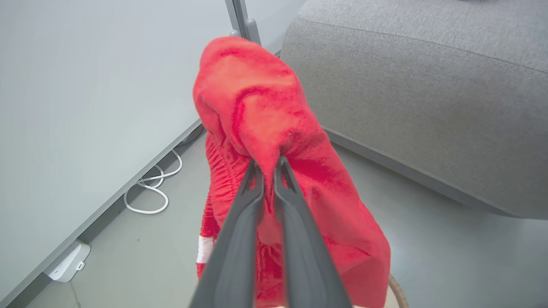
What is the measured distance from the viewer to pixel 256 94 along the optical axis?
0.099 metres

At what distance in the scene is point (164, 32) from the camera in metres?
0.460

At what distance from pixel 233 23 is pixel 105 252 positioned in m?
0.709

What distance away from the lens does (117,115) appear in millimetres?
453

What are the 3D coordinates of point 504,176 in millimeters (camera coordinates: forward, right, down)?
(282, 331, 43)

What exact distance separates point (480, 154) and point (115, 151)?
2.285 ft

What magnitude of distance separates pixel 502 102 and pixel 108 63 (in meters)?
0.637

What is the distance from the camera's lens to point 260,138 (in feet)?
0.292

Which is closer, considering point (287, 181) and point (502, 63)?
point (287, 181)

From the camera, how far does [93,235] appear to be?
0.545 m

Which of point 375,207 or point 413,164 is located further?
point 375,207

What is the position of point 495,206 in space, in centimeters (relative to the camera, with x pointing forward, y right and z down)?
(32.1, 36.3, 9.9)

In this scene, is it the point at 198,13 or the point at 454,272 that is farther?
the point at 198,13

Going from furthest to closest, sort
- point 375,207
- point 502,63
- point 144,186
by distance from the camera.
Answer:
point 144,186 → point 375,207 → point 502,63

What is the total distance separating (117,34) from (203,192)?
1.334ft

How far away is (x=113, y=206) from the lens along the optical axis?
0.591 m

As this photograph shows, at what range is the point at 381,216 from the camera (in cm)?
46.3

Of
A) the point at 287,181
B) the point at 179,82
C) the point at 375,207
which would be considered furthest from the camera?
the point at 179,82

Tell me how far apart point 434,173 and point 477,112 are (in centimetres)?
14.0

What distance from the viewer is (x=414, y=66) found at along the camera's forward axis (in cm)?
28.7

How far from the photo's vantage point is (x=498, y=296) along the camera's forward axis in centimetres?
33.9

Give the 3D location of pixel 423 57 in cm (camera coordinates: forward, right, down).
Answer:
(27.7, 20.4, -12.2)

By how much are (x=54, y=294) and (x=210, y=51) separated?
2.423ft
